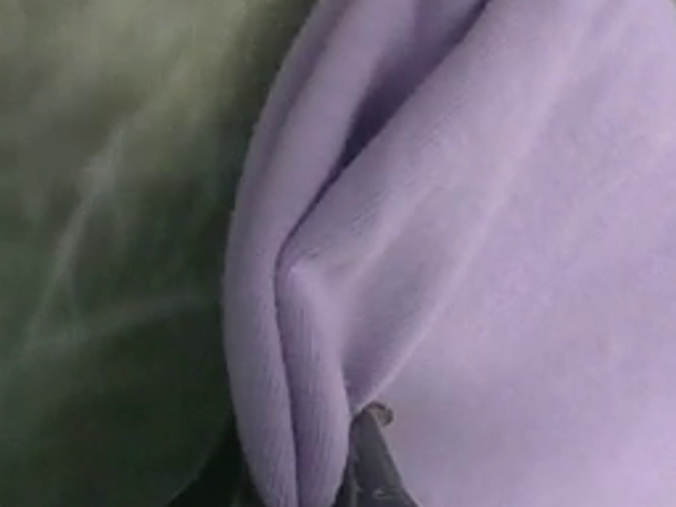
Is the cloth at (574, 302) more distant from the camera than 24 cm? No
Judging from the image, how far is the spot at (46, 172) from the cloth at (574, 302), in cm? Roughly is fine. 10 cm
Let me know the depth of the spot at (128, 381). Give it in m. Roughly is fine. 0.14 m
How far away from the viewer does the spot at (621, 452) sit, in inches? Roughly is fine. 8 in
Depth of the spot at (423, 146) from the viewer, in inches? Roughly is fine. 5 in
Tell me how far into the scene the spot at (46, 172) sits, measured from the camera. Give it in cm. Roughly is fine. 12 cm
